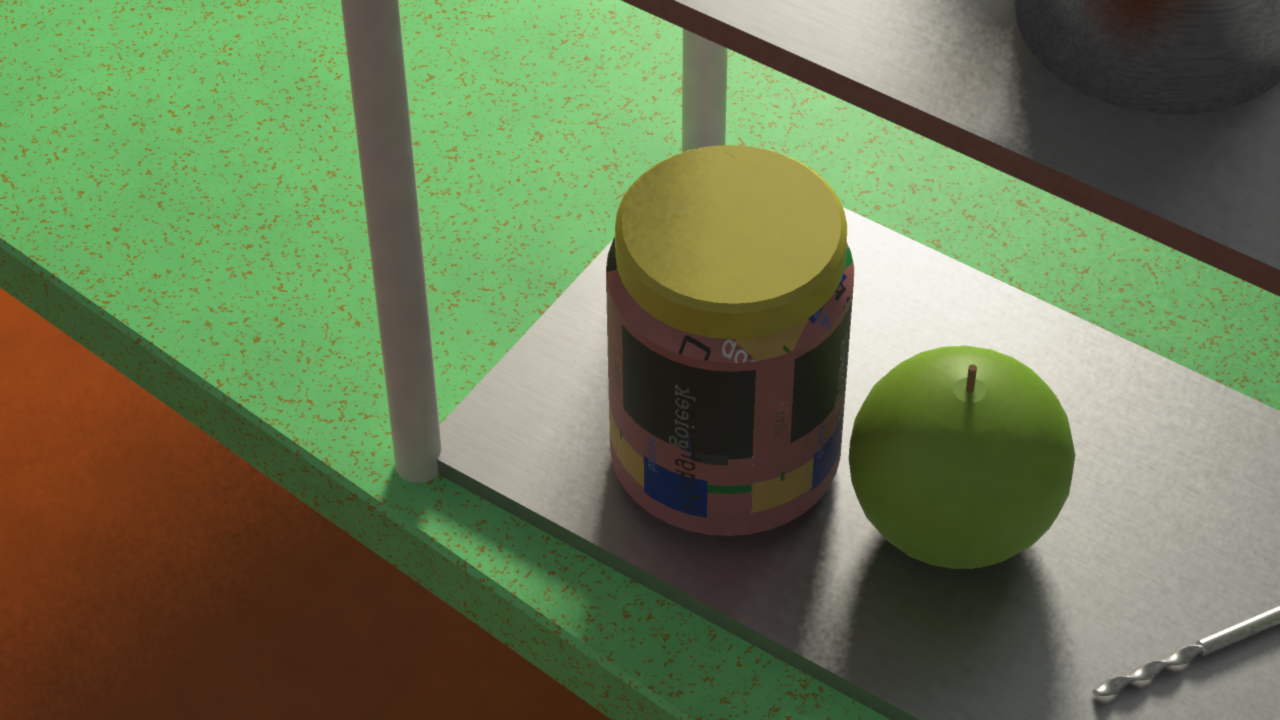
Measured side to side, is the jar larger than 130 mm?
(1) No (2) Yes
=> (1)
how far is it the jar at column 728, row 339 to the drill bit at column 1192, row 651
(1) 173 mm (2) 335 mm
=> (1)
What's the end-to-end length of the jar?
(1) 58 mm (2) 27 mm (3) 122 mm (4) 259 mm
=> (3)
